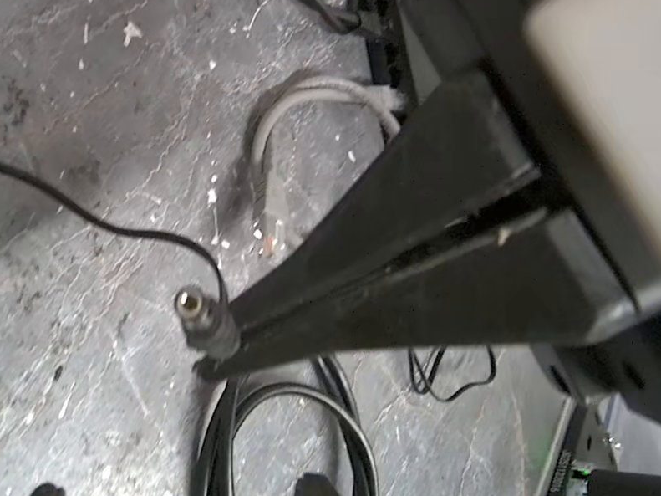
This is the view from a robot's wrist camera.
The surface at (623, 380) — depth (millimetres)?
Somewhere near 137 mm.
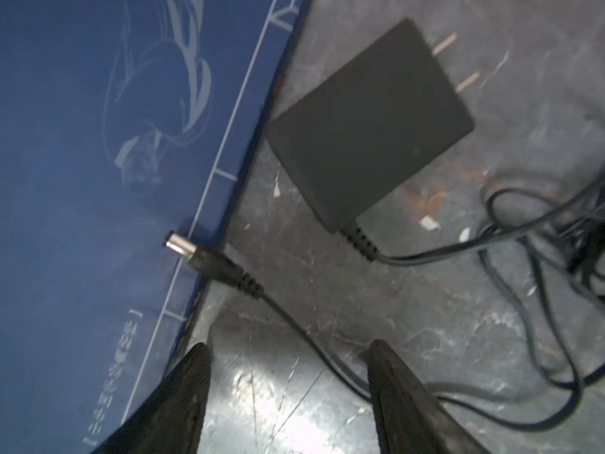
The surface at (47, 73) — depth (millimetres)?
Somewhere near 74 mm.
